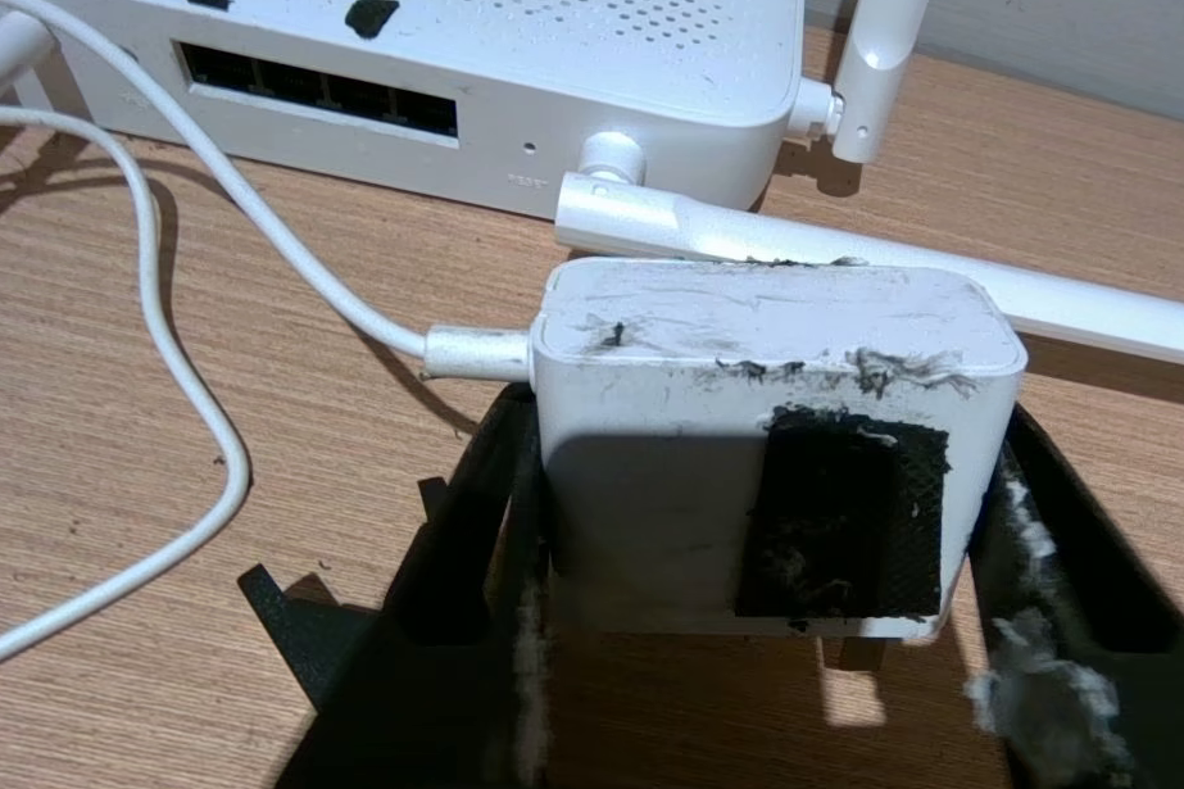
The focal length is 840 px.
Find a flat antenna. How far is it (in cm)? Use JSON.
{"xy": [1128, 318], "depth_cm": 15.9}
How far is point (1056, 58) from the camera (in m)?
0.289
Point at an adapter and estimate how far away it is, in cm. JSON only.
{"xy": [761, 435], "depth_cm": 9.9}
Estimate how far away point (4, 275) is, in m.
0.150
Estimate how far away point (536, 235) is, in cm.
17.7
